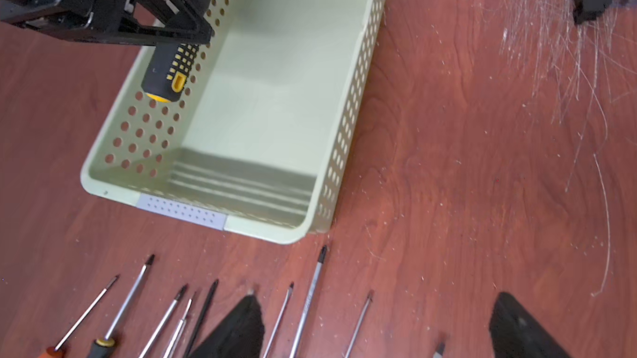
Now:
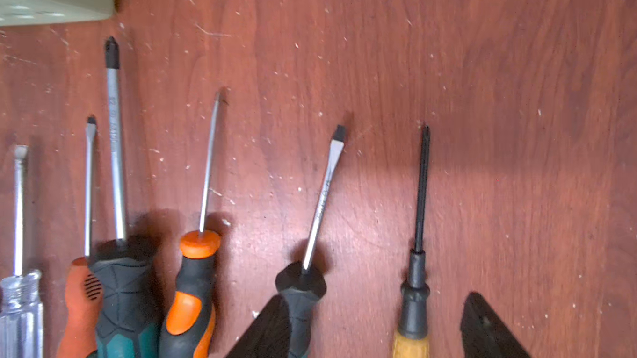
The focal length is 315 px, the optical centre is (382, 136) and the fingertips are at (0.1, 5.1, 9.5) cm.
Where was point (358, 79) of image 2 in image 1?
[456, 312]
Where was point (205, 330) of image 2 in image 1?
out of view
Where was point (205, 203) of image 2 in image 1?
out of view
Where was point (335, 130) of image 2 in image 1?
[437, 344]
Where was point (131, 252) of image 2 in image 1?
out of view
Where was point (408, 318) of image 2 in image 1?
out of view
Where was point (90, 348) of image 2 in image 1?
out of view
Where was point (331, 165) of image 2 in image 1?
out of view
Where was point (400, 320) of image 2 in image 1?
out of view
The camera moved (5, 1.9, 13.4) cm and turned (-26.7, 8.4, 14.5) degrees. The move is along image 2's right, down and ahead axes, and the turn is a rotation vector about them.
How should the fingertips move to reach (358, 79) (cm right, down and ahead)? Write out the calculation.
Match in image 1: (456, 312)
Lens distortion: small
With the camera's turn undone = (456, 312) rotated by (26.7, -8.4, -14.5) degrees = (421, 134)
Parallax in x = 421 - 358 = 63 px
Pixels from centre = 421 - 382 = 39 px
Depth = (focal length · move right - pixels from centre · move ahead) / parallax = (315 · 5 - 39 · 13.4) / 63 = (1575 - 522.6) / 63 = 1052.4 / 63 = 16.7 cm
Right of the camera ≈ -1.3 cm
Down from the camera ≈ -2.8 cm
Offset = (right, down, depth) - fingertips = (-1.3, -2.8, 16.7) - (0.1, 5.1, 9.5) = (-1.4, -7.9, 7.2) cm
Would the fingertips close on that exact spot? no
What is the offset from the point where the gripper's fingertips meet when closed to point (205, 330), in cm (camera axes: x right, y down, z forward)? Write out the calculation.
Match in image 1: out of view, so can't triangulate
Depth ≈ 17.3 cm
Right of the camera ≈ -9.7 cm
Down from the camera ≈ 10.0 cm
Offset = (right, down, depth) - fingertips = (-9.7, 10.0, 17.3) - (0.1, 5.1, 9.5) = (-9.8, 4.9, 7.8) cm
Would the fingertips close on that exact spot? no
